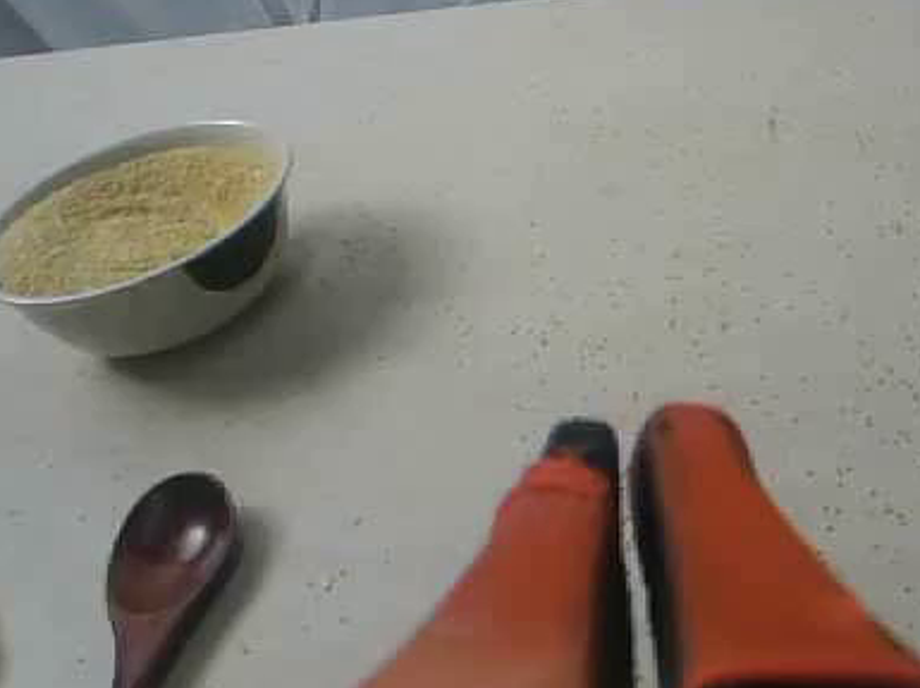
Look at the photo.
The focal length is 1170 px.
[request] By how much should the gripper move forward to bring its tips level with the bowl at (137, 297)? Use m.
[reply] 0.288 m
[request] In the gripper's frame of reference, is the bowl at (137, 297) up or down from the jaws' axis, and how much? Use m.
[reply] 0.112 m down
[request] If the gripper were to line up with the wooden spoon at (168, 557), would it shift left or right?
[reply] left
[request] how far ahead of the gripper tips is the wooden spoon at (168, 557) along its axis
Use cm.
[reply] 20.5 cm
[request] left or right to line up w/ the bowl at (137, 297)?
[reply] left
